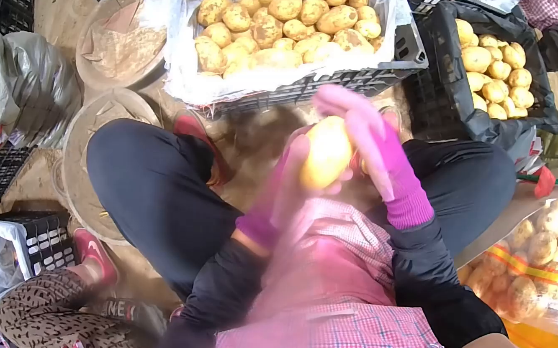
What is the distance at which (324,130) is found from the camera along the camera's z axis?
27.0cm

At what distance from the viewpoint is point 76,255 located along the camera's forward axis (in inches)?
25.16

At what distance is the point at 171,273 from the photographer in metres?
0.32

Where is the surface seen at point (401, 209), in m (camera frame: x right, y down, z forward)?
(0.146, 0.044, 0.282)

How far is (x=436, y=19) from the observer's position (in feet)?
1.48

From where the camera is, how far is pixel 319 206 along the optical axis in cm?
42.1

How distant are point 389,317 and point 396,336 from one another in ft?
0.13

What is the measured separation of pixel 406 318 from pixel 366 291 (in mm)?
99

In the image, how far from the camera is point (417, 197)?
27.1cm

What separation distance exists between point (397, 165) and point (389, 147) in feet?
0.08

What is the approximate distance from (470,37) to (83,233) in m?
1.25

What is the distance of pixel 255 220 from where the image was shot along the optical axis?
31.3cm

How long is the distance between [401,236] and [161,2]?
23.41 inches

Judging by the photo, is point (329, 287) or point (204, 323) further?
point (329, 287)

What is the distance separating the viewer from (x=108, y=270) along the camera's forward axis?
23.47 inches

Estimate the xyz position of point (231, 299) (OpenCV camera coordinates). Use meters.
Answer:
(-0.064, 0.164, 0.304)

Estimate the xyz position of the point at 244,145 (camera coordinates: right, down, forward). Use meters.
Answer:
(-0.093, -0.075, 0.689)

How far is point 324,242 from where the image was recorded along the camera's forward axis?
0.39m

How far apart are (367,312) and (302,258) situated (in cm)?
13.1
